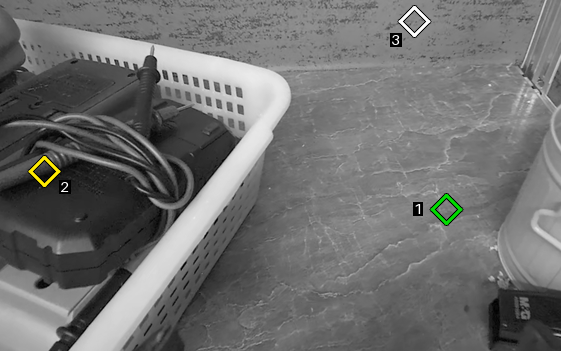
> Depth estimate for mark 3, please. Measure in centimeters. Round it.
43 cm
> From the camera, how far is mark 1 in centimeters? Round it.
28 cm
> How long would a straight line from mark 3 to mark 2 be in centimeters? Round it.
43 cm
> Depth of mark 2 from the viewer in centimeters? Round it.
17 cm
